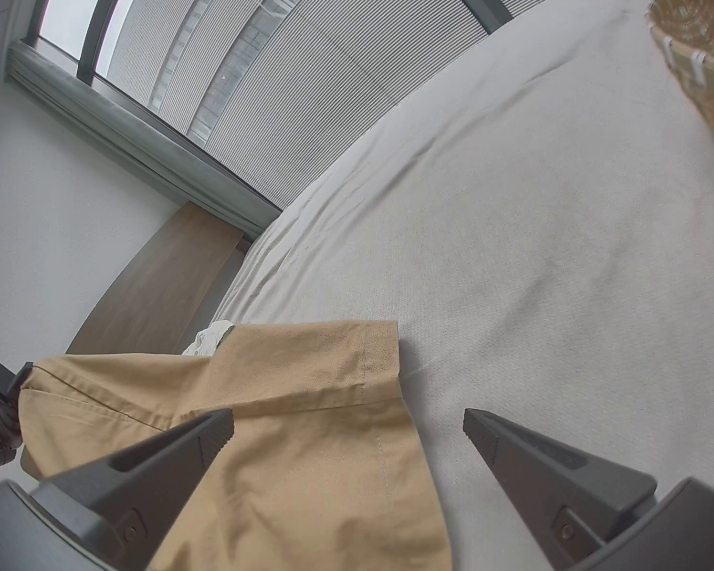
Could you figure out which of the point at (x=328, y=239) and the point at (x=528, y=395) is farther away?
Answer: The point at (x=328, y=239)
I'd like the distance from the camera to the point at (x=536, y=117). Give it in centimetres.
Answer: About 19.4 cm
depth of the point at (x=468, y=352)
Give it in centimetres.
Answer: About 13.7 cm
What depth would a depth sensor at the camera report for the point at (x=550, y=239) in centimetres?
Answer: About 13.2 cm
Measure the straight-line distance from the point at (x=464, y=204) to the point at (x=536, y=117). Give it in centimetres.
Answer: About 13.6 cm
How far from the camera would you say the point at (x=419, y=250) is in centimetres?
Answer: About 22.8 cm
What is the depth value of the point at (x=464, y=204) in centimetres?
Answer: About 21.3 cm
